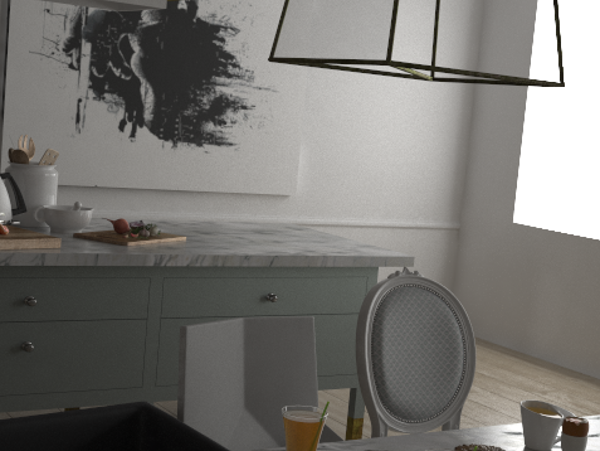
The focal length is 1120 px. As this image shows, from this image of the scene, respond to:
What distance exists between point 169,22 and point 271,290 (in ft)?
6.86

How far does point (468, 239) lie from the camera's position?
21.2 feet

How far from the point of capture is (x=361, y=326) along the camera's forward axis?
2.67 m

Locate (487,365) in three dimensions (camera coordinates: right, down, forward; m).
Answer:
(0.95, 0.71, 5.60)

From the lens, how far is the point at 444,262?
256 inches

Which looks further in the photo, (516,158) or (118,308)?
(516,158)

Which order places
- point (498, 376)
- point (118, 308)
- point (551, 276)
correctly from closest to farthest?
point (118, 308), point (498, 376), point (551, 276)

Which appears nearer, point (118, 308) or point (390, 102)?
point (118, 308)

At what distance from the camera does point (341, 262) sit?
3765 millimetres

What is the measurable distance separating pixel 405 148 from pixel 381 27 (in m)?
4.86

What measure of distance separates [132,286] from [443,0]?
338 centimetres

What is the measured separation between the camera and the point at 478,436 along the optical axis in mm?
2232

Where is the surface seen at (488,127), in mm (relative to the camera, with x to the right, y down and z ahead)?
(1076, -556, 6323)

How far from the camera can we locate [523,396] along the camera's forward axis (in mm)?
5034

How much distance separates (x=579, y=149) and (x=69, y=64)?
2871mm

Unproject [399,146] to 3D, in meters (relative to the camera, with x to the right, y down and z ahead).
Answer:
(0.56, -0.44, 6.22)

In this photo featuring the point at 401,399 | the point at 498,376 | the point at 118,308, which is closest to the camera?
the point at 401,399

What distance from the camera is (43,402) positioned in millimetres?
3391

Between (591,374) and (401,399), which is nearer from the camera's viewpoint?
(401,399)

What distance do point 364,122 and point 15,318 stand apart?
312 cm

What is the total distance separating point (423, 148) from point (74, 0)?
2.81 m

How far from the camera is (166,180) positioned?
18.0 feet

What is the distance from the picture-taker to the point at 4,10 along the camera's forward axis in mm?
5024
